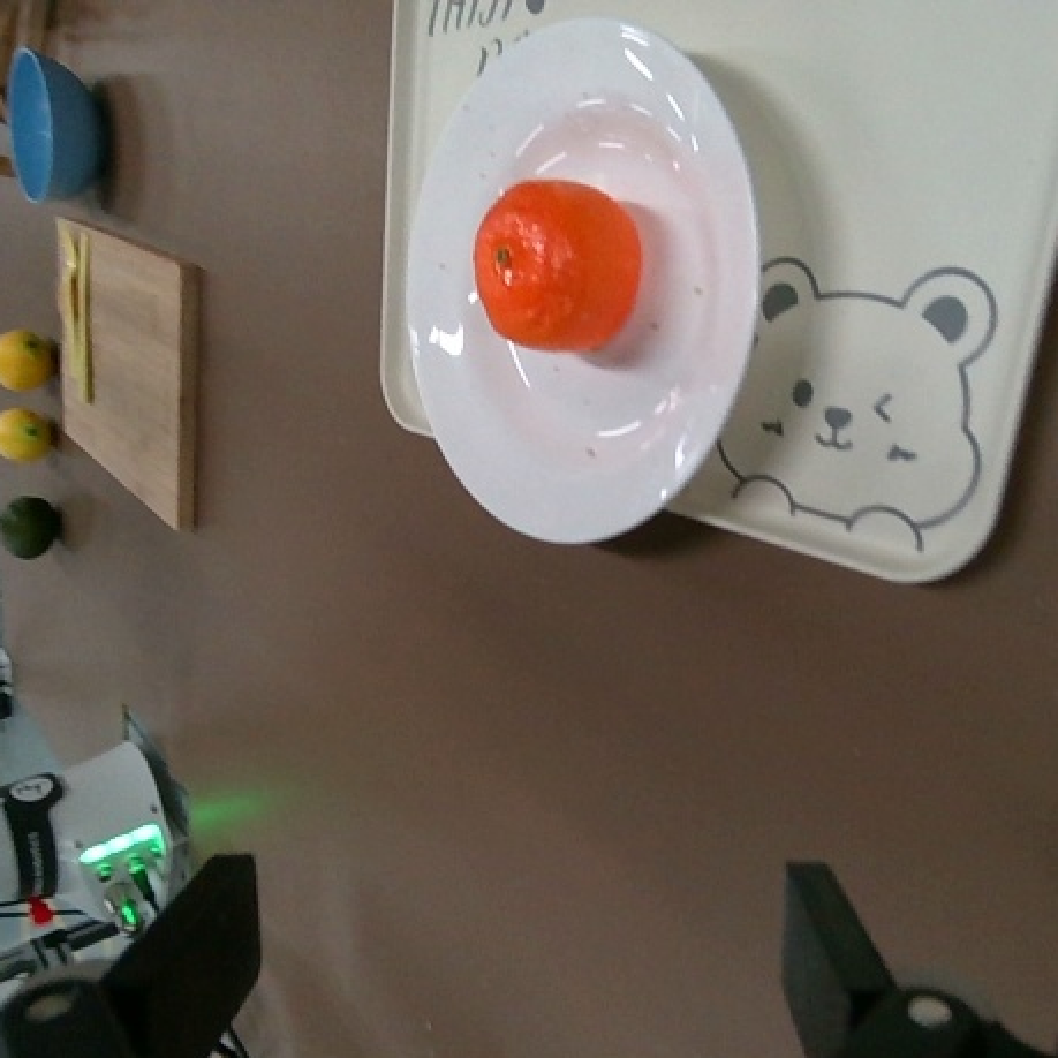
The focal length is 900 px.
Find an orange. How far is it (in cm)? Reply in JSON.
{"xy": [558, 247], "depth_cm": 36.4}
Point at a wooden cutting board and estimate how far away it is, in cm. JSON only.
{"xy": [132, 425], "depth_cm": 86.2}
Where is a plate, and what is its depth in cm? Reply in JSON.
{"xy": [572, 448], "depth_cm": 44.7}
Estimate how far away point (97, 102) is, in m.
0.85
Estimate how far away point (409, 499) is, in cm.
57.0
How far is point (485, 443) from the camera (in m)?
0.48
